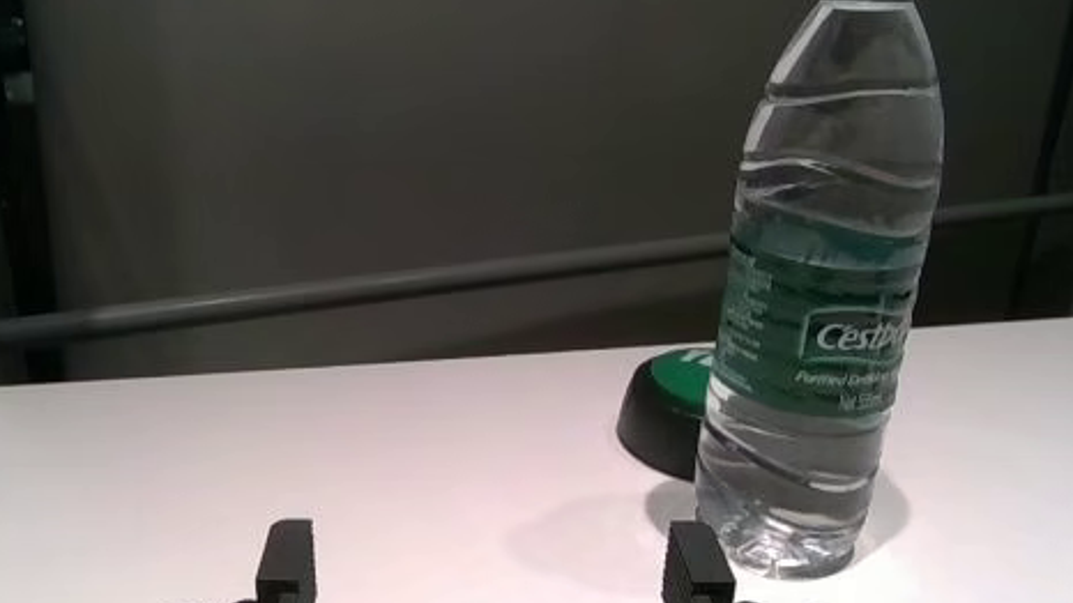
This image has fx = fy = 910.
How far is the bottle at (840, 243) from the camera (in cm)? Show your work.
Actual size ≈ 5.7 cm
Endpoints: (733, 222), (921, 259)
Size in pixels = √((921 − 733)² + (259 − 222)²) = 192 px
Distance = focal length × actual size ÷ size in pixels = 910 × 5.7 ÷ 192 = 27.0 cm
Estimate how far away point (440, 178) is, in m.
0.933
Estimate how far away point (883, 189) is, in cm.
26.7
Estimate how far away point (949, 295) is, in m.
1.309
